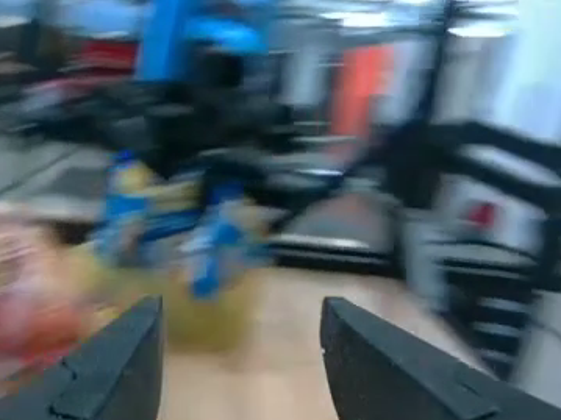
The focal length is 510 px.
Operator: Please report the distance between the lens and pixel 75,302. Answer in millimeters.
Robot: I'd estimate 304mm.
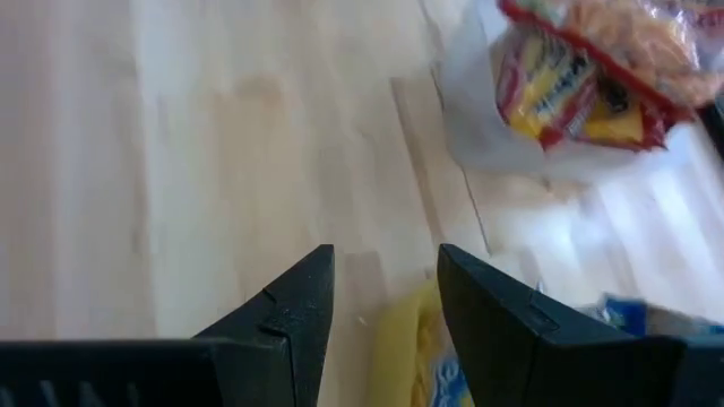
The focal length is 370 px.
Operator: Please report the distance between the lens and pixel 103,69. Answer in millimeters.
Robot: I'd estimate 219mm.
